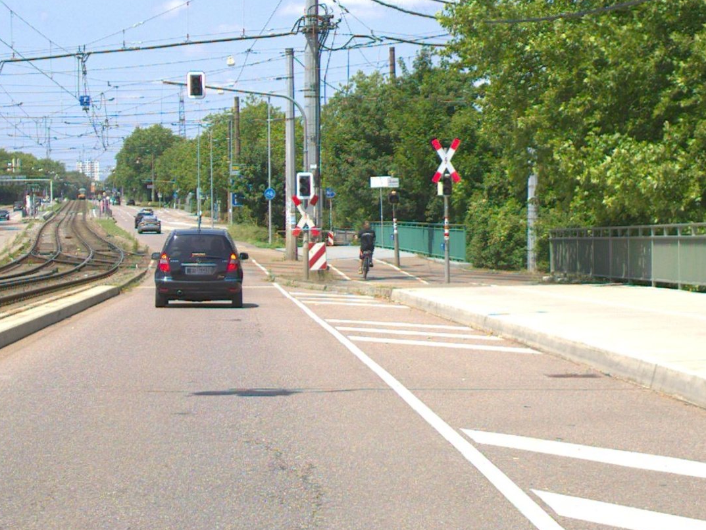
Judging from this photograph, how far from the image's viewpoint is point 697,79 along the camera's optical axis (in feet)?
151

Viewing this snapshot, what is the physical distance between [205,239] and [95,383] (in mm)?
24364

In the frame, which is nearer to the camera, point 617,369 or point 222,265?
point 617,369

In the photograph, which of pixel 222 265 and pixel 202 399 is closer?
pixel 202 399

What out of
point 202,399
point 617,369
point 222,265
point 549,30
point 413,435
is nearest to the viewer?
point 413,435

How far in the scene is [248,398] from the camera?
1851 cm

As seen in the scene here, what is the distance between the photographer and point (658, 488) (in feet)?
40.8

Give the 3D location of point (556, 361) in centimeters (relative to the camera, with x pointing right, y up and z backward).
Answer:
(217, -102, -2413)

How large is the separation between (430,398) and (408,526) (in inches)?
306

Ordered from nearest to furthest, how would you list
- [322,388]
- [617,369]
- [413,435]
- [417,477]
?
[417,477] → [413,435] → [322,388] → [617,369]

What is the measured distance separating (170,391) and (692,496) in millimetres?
7798

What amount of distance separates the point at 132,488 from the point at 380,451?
2331 mm

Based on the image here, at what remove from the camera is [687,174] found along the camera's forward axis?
1747 inches

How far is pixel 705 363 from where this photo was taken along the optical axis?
19.5m

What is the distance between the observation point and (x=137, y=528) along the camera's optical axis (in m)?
10.7

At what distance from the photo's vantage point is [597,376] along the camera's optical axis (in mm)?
21641

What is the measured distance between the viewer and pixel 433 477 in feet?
42.4

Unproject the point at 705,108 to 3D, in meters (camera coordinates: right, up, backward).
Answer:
(7.19, 3.16, -46.21)

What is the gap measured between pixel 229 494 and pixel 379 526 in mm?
1472

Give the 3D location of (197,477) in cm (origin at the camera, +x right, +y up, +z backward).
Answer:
(-89, -120, -1283)

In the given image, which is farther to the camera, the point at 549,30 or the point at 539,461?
the point at 549,30

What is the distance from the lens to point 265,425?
16108 millimetres

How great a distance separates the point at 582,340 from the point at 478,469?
1234 cm
